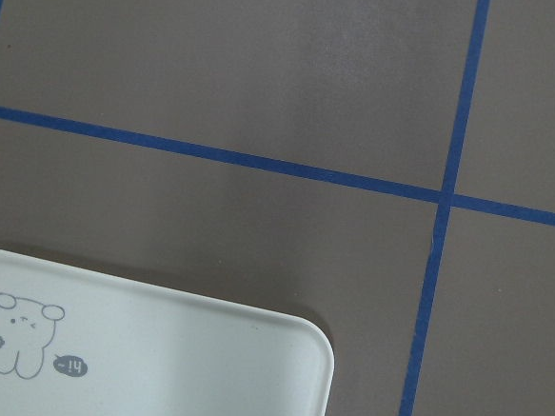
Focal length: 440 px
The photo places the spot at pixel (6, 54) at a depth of 379 mm.
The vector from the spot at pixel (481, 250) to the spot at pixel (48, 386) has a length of 363 mm.
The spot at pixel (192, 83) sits 367 mm from the camera.
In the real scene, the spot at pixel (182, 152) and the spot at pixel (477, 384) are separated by 298 mm, point to point.
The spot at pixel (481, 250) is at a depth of 343 mm.
